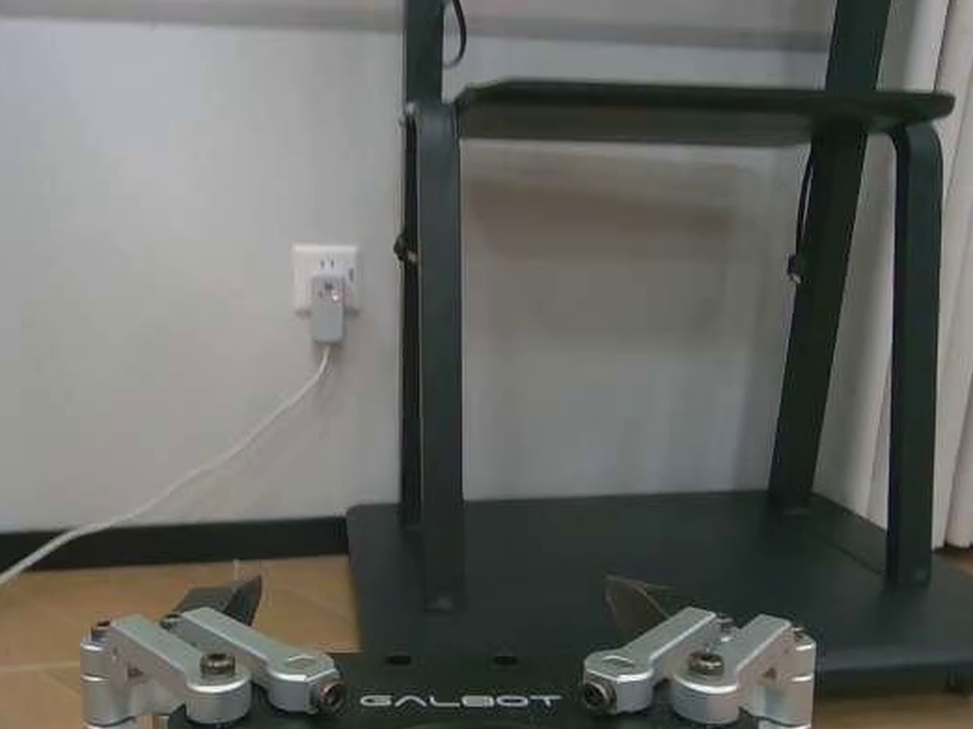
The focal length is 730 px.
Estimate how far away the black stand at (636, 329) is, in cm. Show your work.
Real size ≈ 57.5 cm
Opposite edges: (403, 329), (936, 329)
Apparent size = 936 − 403 = 533 px
Depth = focal length × real size ÷ apparent size = 730 × 57.5 ÷ 533 = 78.8 cm
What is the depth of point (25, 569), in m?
0.983
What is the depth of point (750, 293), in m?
1.052
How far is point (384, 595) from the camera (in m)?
0.769
